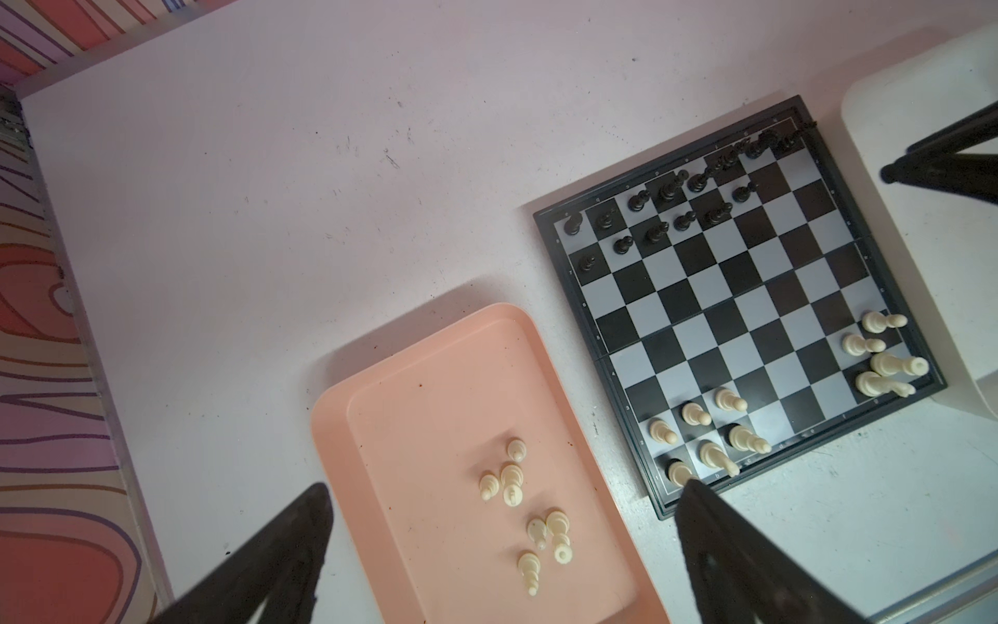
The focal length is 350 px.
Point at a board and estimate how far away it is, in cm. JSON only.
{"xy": [733, 304], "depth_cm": 28.3}
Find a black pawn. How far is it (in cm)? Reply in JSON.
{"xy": [573, 224], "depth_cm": 28.3}
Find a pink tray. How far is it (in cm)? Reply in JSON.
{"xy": [414, 425], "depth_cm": 29.9}
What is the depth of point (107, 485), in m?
0.329
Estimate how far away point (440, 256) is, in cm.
31.5
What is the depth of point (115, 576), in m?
0.321
